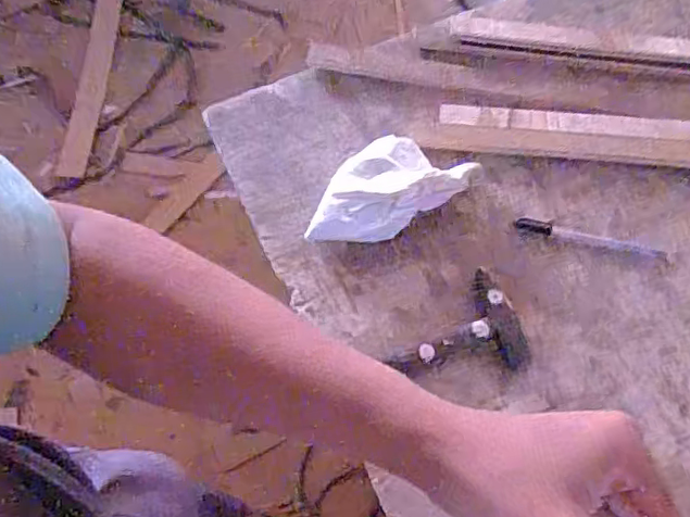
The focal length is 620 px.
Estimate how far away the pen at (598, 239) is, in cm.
63.7
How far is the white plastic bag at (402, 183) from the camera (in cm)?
62.8
